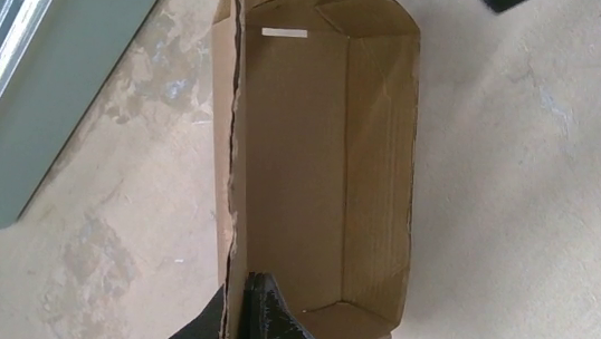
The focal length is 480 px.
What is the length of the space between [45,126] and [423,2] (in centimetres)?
30.7

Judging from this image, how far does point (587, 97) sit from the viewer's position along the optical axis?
267 millimetres

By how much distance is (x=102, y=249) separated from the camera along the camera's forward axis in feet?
1.385

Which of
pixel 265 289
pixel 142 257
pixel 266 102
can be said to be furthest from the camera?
pixel 142 257

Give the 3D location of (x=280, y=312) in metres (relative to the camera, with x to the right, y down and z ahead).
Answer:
(-0.005, 0.033, 0.110)

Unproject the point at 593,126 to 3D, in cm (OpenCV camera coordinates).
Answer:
(15.7, -2.3, 26.6)

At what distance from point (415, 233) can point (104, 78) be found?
0.283 meters

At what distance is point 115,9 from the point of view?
13.79 inches

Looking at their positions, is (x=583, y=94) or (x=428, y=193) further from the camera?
(x=428, y=193)

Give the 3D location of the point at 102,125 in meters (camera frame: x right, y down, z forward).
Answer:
(-0.175, -0.039, 0.417)

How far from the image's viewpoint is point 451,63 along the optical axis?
0.295 metres

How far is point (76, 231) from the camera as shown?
43.5 cm

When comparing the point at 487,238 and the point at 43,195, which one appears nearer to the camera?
the point at 487,238

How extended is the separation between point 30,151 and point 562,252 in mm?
402

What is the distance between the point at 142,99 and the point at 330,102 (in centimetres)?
18.7

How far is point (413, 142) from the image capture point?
0.284m

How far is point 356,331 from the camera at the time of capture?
284 millimetres

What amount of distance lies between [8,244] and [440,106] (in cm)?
44.5

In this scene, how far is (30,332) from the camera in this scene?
0.470 metres

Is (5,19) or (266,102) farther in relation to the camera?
(5,19)

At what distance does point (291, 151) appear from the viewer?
272 millimetres

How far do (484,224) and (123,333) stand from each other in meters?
0.318

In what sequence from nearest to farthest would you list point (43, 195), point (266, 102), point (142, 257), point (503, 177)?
point (266, 102), point (503, 177), point (142, 257), point (43, 195)
